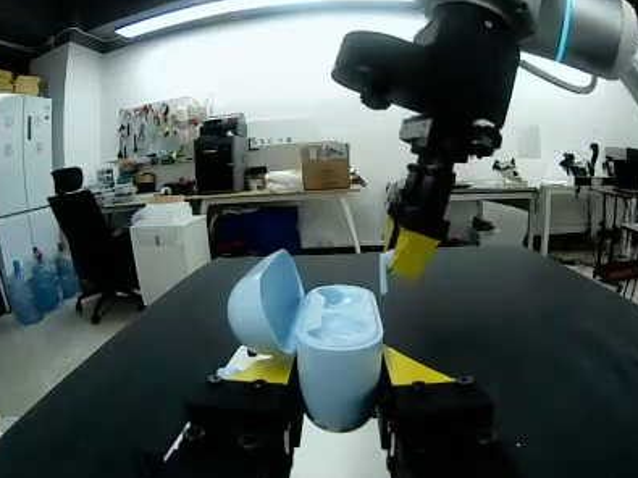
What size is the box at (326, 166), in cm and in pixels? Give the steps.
Real size ≈ 34.4 cm
Edges: (303, 168), (350, 164)
Apparent size = √((350 − 303)² + (168 − 164)²) = 47 px
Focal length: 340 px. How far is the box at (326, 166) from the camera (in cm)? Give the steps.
Depth = focal length × real size / apparent size = 340 × 34.4 / 47 = 248.9 cm
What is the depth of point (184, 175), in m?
3.065
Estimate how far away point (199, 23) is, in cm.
287.2
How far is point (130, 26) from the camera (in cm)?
237.7
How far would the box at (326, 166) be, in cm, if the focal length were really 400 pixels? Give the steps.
Depth = focal length × real size / apparent size = 400 × 34.4 / 47 = 292.8 cm
